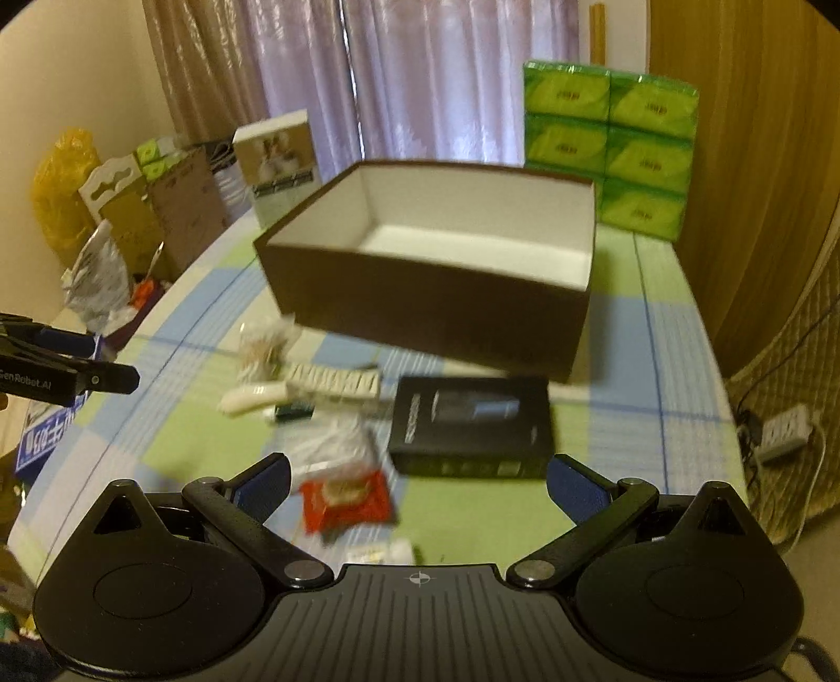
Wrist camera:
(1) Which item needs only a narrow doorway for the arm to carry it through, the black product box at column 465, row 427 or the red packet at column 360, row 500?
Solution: the red packet
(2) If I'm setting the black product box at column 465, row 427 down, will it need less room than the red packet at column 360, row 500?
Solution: no
